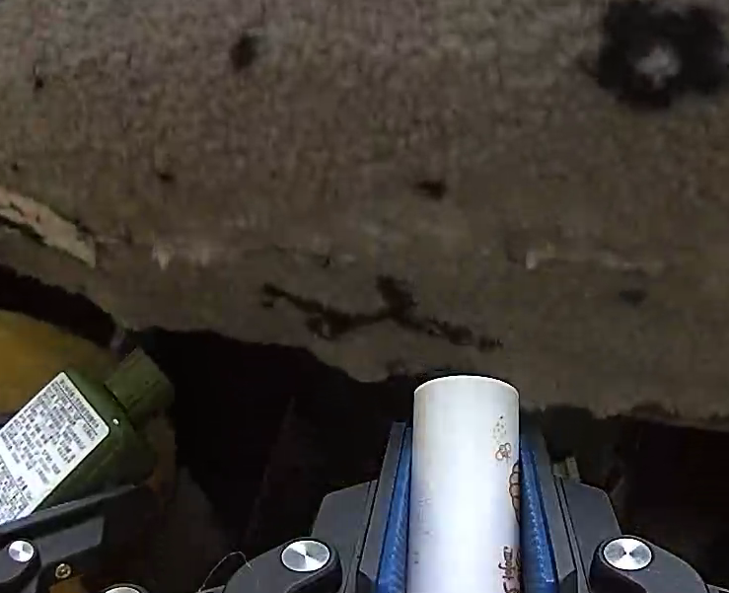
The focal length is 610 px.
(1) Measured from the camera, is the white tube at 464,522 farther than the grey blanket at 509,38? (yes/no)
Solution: No
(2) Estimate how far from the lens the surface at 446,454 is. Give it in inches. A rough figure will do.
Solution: Approx. 4 inches
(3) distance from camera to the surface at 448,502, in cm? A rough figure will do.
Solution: Approx. 10 centimetres
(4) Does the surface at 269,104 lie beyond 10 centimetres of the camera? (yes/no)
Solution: Yes
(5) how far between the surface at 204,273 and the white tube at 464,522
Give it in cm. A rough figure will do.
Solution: Approx. 18 centimetres
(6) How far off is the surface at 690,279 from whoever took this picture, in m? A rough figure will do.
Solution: Approx. 0.14 metres
